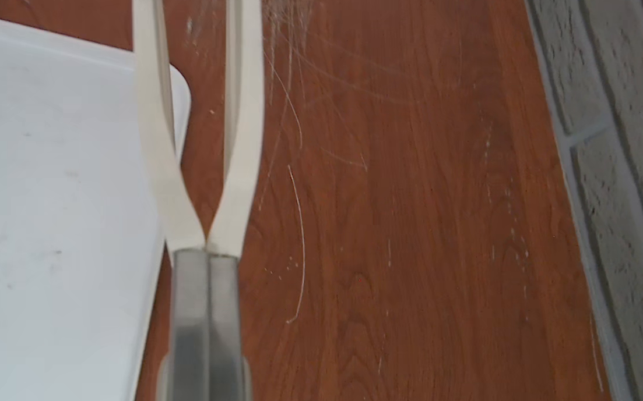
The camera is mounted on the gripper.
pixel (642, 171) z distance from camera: 0.435m
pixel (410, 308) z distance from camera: 0.318m
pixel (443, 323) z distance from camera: 0.325m
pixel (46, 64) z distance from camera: 0.257m
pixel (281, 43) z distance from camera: 0.355m
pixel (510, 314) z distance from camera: 0.351m
